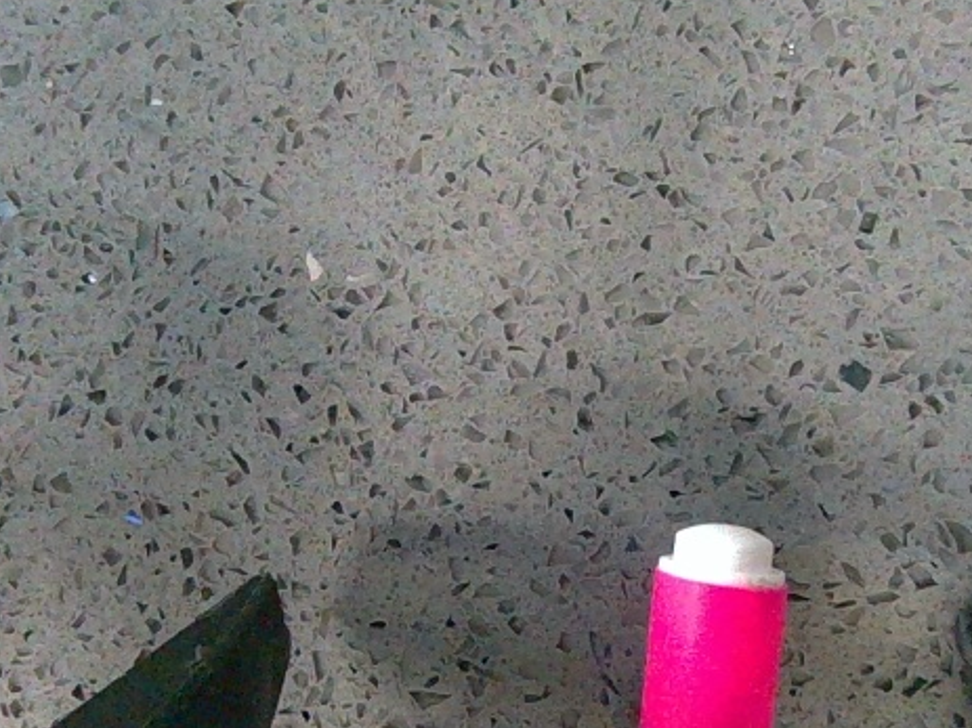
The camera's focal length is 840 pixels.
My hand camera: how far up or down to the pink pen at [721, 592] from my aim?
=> 0.6 centimeters up.
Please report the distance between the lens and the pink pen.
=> 9.4 centimeters.
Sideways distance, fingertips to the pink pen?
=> 1.2 centimeters right.
